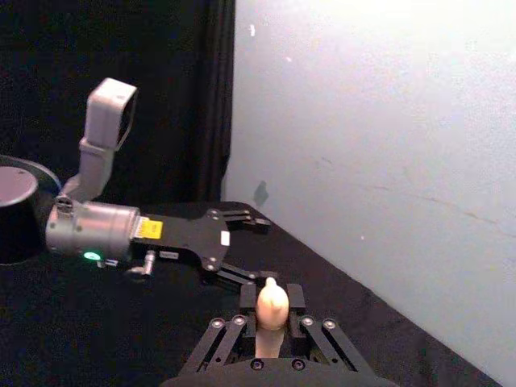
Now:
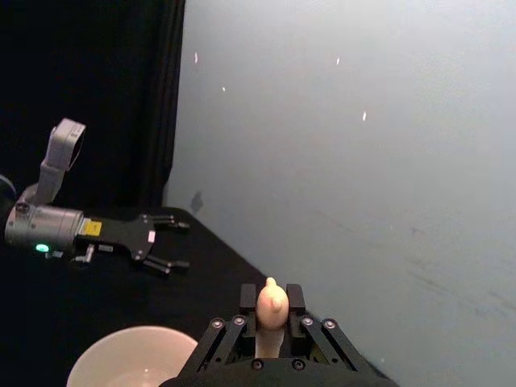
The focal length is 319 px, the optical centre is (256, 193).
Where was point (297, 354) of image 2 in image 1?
on the gripper
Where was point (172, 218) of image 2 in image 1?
[247, 213]
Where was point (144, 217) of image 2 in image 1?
[214, 213]
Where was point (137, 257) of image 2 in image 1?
[209, 267]
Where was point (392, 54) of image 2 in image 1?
out of view
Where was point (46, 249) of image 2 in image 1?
[97, 257]
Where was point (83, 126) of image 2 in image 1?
[132, 88]
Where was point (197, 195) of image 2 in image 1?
[261, 186]
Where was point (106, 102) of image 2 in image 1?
[157, 91]
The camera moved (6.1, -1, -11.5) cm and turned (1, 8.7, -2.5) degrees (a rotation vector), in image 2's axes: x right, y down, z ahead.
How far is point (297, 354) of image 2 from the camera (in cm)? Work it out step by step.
In image 1: it moves with the camera, so can't triangulate
Depth ≈ 13.9 cm
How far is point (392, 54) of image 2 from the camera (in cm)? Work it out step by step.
In image 1: out of view, so can't triangulate
Depth ≈ 46.0 cm
